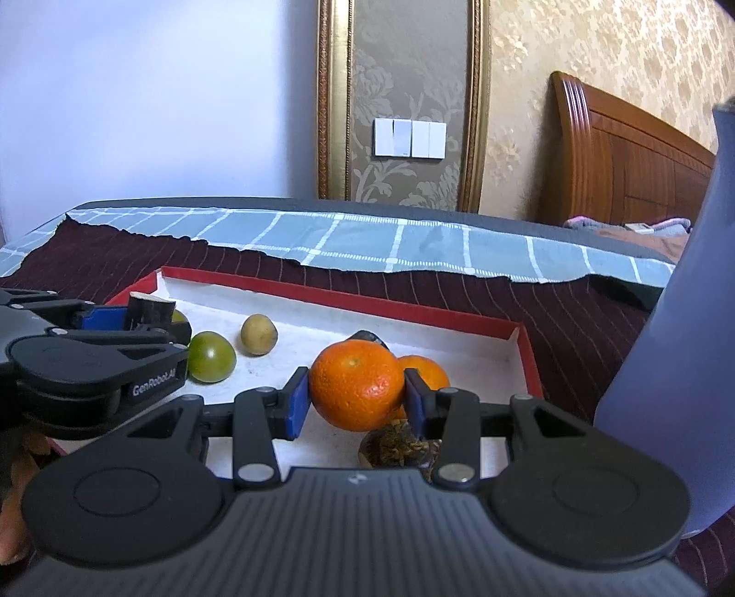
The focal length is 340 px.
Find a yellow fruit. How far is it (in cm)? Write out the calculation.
Location: (258, 334)
Endpoints: (258, 313), (258, 356)
Span in pixels = 356 - 313 = 43 px
Physical span ≈ 3.0 cm
Depth = focal length · physical span / span in pixels = 340 · 3.0 / 43 = 23.7 cm
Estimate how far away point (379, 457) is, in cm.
14.6
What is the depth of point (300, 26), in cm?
64.7
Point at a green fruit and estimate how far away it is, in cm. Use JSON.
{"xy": [212, 357], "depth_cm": 20.4}
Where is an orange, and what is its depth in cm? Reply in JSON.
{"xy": [356, 384], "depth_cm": 12.1}
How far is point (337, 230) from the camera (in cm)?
45.3
